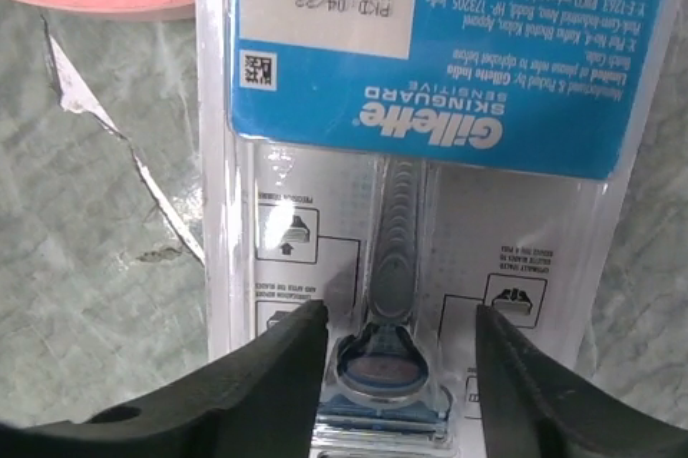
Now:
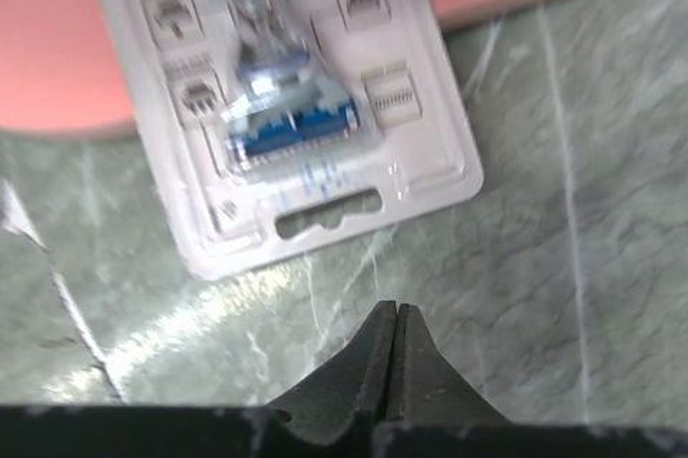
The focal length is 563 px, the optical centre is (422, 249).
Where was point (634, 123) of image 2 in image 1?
out of view
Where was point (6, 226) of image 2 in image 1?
[66, 106]
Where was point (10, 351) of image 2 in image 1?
[102, 266]
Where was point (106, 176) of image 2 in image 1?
[185, 24]
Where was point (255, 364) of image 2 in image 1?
hidden
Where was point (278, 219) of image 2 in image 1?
moved
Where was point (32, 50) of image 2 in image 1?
out of view
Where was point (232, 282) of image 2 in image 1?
hidden
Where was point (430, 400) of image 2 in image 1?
on the gripper
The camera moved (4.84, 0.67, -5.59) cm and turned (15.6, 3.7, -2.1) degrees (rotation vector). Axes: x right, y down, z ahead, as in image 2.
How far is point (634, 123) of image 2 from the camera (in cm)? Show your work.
Match in image 1: out of view, so can't triangulate
Depth by eye ≈ 22.6 cm
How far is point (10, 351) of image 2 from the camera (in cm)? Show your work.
Match in image 1: (102, 266)
Lens distortion: small
With the camera's turn undone = (102, 266) rotated by (-15.6, -3.7, 2.1) degrees = (32, 415)
Shift in y = 415 - 351 = 64 px
Pixels from centre = 415 - 249 = 166 px
Depth = (focal length * move down - pixels from centre * move ahead) / shift = (563 * 0.67 - 166 * (-5.59)) / 64 = (377.21 - (-927.94)) / 64 = 1305.15 / 64 = 20.4 cm
